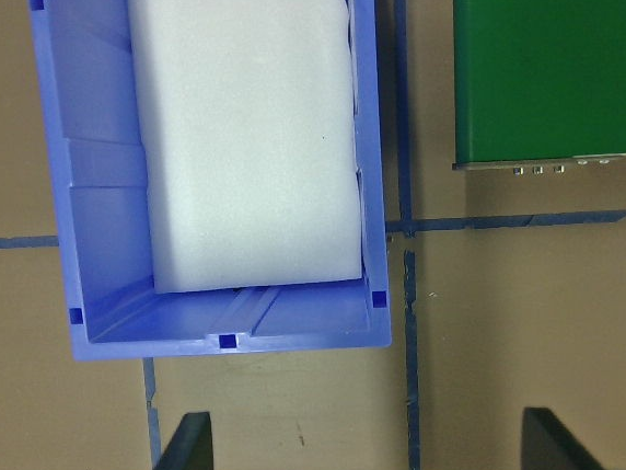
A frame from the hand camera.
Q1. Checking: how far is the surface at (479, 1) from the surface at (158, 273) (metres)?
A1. About 0.315 metres

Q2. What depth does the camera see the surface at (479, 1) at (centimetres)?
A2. About 34.3 centimetres

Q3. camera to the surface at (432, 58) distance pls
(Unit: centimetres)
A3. About 41.5 centimetres

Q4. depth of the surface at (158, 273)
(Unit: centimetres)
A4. About 41.7 centimetres

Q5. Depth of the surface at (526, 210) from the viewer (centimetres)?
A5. About 42.2 centimetres

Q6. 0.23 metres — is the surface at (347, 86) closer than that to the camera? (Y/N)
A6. N

